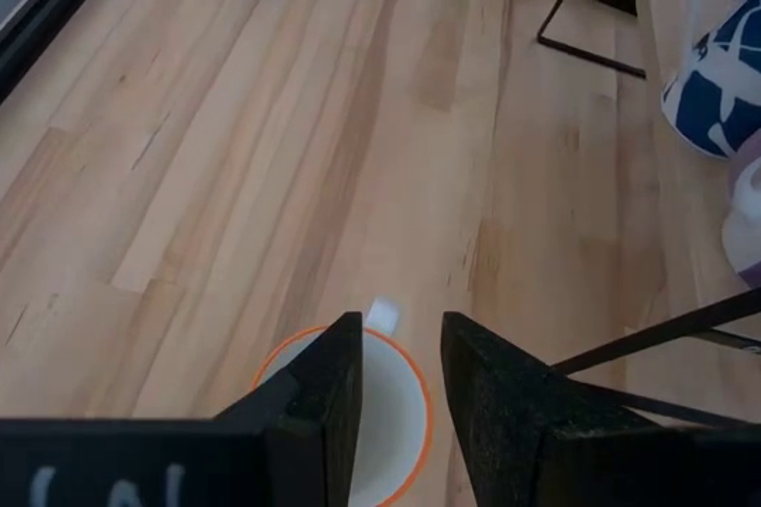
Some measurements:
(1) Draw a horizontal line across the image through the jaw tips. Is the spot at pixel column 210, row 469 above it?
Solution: No.
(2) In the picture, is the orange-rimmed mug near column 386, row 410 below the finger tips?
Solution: Yes.
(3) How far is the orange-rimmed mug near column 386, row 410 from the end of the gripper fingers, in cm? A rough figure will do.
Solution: Estimated at 12 cm.
